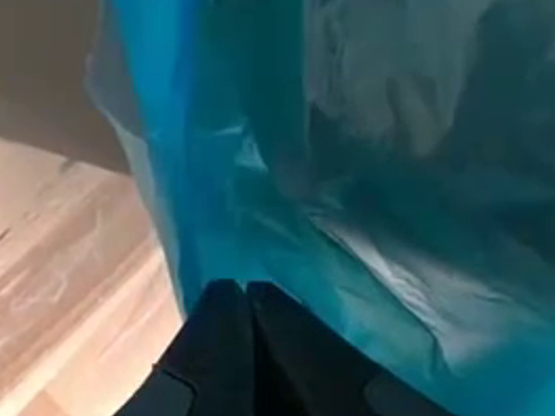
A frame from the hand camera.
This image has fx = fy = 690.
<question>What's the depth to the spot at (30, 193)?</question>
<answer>around 239 millimetres</answer>
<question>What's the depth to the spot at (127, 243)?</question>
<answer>around 273 millimetres</answer>
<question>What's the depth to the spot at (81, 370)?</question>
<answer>around 261 millimetres</answer>
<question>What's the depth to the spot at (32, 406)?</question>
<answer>around 246 millimetres</answer>
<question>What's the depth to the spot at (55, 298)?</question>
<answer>around 250 millimetres</answer>
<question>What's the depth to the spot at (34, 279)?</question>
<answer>around 243 millimetres</answer>
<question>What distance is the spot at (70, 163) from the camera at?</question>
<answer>around 250 millimetres</answer>
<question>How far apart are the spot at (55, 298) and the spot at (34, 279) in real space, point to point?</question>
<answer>around 12 millimetres</answer>
